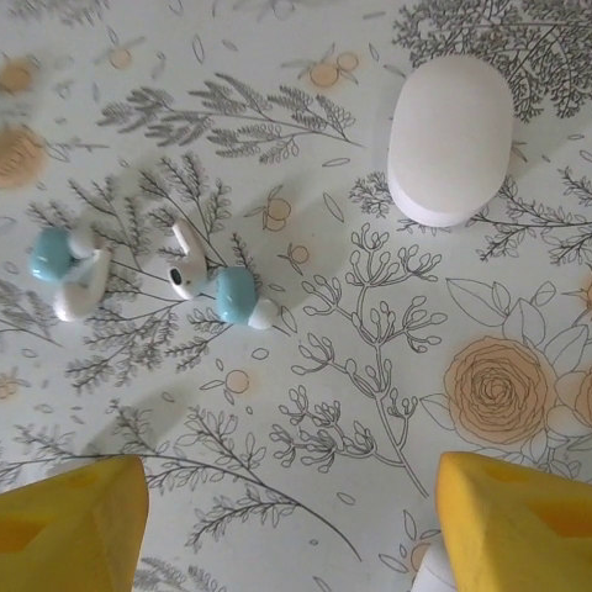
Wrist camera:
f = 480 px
Operator: With the gripper opened to 2.8 centimeters, will the closed white pebble-shaped case fit between the fingers?
Robot: no
Operator: Figure out the length of the closed white pebble-shaped case. Use cm. Leave out the unit.
Robot: 6.1
